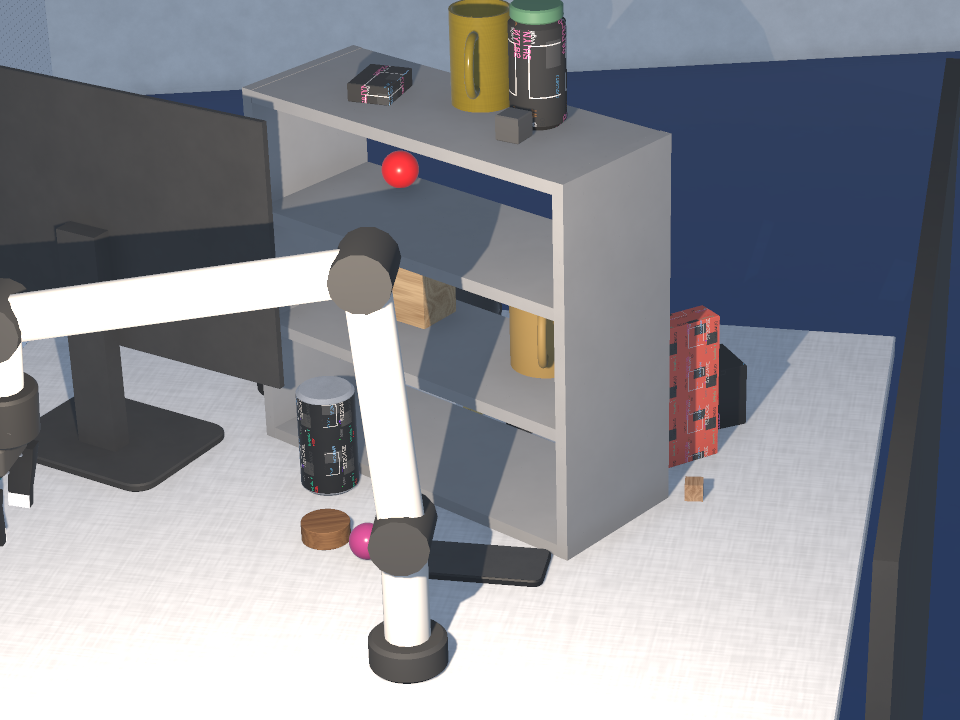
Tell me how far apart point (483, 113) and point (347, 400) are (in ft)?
1.173

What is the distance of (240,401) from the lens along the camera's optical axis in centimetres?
305.4

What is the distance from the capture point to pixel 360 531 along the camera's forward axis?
2.692 meters

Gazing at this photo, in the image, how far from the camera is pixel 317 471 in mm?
2823

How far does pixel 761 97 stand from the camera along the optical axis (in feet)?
19.584

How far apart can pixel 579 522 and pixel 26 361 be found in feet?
2.762

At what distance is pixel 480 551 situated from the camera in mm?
2705

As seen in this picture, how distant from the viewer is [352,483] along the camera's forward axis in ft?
9.324

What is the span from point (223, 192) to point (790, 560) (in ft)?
2.370

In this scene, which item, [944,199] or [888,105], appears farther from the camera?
[888,105]

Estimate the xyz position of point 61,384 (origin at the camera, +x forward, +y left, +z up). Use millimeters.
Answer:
(3108, 515, -30)

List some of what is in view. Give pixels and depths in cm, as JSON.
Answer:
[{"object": "can", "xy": [327, 435], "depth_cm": 280.0}, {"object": "cylinder", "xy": [325, 529], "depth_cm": 272.9}]

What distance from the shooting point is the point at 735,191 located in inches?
214.85

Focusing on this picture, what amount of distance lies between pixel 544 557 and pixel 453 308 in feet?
1.169

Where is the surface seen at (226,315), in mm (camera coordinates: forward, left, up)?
(2780, 279, 49)

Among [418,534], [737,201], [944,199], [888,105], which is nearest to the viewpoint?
[418,534]

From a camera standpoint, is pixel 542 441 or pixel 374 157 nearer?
pixel 542 441

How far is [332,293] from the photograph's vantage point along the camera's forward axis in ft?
7.598
